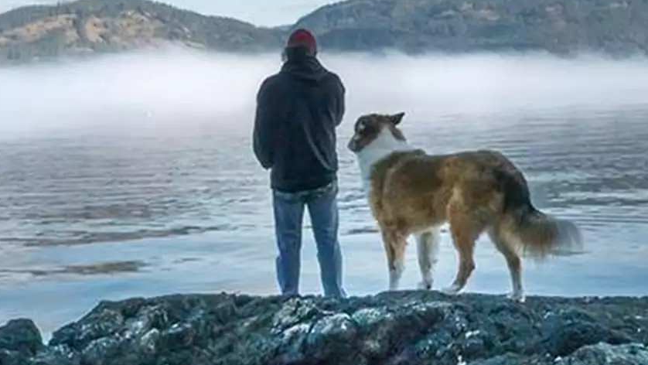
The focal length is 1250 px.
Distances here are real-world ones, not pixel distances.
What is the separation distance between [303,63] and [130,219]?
1380 cm

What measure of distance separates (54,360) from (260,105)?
368 centimetres

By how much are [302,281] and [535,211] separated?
503cm

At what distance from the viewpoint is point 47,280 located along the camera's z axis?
56.2ft

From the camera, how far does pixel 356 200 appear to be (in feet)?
86.8

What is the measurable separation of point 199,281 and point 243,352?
7794 millimetres

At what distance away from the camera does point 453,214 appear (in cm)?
1154

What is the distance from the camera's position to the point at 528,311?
8.82 metres

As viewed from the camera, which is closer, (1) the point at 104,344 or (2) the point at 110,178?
(1) the point at 104,344

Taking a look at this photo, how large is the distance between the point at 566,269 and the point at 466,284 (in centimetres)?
476

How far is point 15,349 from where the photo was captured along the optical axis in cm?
872

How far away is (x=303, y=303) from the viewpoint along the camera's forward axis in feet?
29.0

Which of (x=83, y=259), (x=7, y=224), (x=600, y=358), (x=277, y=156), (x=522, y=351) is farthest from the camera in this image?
(x=7, y=224)

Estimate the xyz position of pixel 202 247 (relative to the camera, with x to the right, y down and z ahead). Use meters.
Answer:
(-1.89, 1.01, 19.66)

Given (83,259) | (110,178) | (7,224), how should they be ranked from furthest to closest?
(110,178), (7,224), (83,259)

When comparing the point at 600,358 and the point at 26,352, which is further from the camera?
the point at 26,352

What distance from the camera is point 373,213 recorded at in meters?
12.4

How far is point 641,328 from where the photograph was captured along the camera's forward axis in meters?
8.29

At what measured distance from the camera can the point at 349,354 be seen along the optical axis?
26.6 feet

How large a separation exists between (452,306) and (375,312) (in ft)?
1.87

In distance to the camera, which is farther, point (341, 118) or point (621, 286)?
point (621, 286)

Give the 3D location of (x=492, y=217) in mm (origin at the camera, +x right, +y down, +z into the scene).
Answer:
(1529, 316, 11340)

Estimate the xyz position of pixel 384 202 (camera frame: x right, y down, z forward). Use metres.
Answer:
(0.59, 0.20, 12.10)
